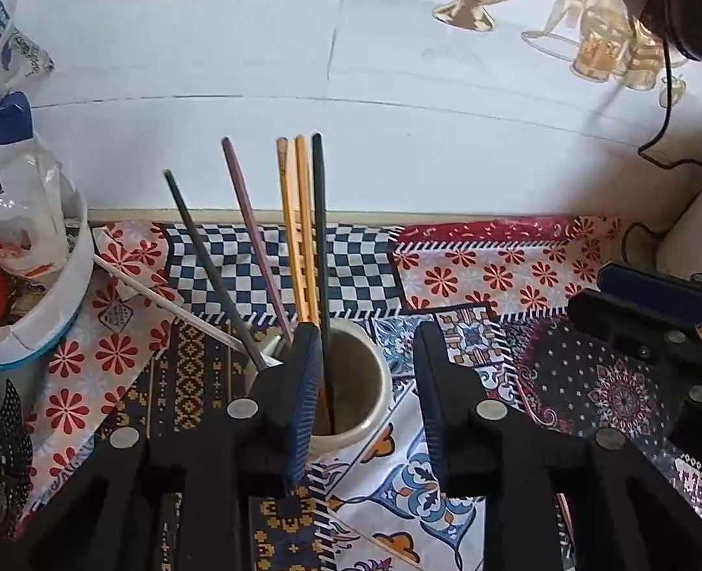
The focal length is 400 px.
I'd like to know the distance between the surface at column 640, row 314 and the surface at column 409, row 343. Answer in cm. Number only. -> 27.5
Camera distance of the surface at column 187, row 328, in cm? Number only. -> 35.0
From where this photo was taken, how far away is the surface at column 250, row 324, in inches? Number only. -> 14.4
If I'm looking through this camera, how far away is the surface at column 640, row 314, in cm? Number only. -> 11.5
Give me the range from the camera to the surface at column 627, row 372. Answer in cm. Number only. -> 38.9
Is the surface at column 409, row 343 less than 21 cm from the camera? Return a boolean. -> false
